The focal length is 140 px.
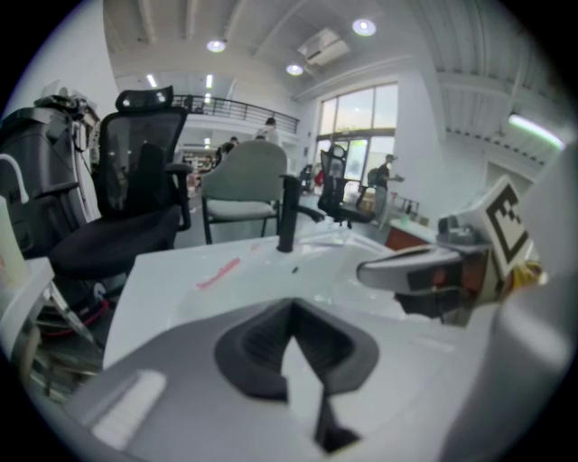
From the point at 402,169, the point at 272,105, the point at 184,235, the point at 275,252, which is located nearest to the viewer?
the point at 275,252

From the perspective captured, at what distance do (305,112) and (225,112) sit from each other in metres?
3.453

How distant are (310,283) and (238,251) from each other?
0.678 feet

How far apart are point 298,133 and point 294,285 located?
23.079ft

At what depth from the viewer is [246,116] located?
4.152 metres

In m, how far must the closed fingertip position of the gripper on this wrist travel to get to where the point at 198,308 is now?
0.168

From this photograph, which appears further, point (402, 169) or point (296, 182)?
point (402, 169)

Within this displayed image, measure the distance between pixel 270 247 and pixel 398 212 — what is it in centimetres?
346.3

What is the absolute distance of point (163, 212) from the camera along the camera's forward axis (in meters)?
0.456

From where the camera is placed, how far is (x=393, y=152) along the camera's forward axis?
109.77 inches

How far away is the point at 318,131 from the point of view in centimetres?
496.9

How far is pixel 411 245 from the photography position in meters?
0.843

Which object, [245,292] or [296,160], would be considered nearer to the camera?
[245,292]

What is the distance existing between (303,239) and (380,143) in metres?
4.707

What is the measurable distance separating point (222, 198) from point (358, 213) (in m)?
1.162

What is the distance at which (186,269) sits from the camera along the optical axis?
0.224 meters

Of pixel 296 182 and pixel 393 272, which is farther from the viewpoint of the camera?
pixel 296 182

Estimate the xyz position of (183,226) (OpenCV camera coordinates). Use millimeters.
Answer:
(-469, -16, 515)

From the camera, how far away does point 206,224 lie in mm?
684

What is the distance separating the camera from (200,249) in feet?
0.919

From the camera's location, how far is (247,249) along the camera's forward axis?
31.8 cm

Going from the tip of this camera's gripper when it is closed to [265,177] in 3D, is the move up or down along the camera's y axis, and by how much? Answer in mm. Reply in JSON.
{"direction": "up", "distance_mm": 303}

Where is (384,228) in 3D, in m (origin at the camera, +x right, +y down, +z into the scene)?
(2.156, -0.041, 2.747)

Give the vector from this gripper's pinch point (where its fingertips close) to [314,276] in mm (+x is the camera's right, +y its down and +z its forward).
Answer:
(61, 74, 253)

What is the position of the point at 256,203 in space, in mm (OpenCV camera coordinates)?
(-233, -194, 946)

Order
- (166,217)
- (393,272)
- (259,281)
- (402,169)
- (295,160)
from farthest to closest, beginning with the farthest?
1. (295,160)
2. (402,169)
3. (166,217)
4. (259,281)
5. (393,272)

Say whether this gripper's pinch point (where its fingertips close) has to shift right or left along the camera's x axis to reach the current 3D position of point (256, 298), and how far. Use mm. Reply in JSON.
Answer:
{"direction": "left", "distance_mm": 71}
